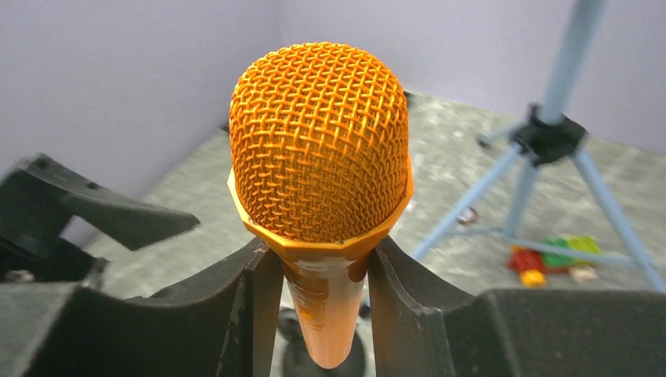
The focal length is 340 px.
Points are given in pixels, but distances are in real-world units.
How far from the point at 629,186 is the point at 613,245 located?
4.69 inches

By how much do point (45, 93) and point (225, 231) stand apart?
0.376 m

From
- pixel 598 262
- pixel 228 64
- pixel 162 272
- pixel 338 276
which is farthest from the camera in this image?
pixel 228 64

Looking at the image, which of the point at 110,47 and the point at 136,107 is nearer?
the point at 110,47

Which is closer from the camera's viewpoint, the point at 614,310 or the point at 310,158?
the point at 614,310

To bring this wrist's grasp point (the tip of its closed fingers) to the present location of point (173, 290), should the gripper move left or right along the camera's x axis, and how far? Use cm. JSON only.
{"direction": "left", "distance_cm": 3.1}

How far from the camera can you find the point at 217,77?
32.12 inches

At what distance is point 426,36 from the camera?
26.52 inches

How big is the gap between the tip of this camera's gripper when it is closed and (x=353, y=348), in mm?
358

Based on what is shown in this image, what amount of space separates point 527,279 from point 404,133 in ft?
1.510

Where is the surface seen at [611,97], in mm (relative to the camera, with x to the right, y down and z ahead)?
(442, -145, 547)

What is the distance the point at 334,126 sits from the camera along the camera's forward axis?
0.237 feet

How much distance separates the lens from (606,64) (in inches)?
20.45

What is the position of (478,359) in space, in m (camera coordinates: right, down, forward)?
(0.015, 0.019, 0.037)

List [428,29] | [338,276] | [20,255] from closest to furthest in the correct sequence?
1. [338,276]
2. [20,255]
3. [428,29]

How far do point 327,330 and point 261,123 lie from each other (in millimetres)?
106

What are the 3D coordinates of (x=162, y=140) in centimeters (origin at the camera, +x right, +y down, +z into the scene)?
(-39.7, -10.3, 76.3)

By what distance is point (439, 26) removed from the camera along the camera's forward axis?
0.643 meters

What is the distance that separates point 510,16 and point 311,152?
2.057 ft

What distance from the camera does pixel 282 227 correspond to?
85 mm

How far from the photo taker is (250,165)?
0.079m

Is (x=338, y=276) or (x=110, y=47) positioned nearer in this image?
(x=338, y=276)

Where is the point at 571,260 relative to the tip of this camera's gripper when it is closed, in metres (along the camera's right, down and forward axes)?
(0.305, 0.076, 0.286)

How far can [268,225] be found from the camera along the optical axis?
86 mm

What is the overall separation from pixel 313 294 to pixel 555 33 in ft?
2.011

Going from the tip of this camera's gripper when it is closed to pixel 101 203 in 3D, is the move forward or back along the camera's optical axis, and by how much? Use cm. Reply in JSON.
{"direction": "forward", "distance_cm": 9.9}

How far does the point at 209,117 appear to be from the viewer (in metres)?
0.835
